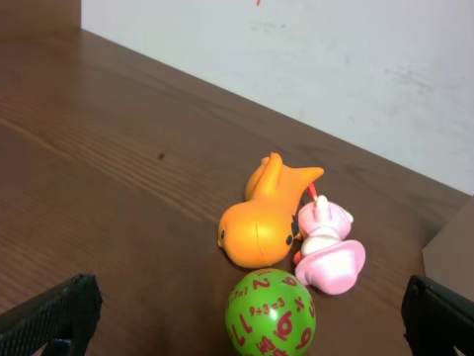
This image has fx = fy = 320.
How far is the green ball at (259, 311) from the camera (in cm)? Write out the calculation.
Physical span ≈ 6.2 cm
Endpoints: (226, 311), (314, 311)
Apparent span = 314 - 226 = 88 px
Distance = focal length * physical span / apparent span = 320 * 6.2 / 88 = 22.5 cm
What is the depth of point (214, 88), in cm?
62.5
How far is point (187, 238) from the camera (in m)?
0.316
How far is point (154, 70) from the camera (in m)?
0.605
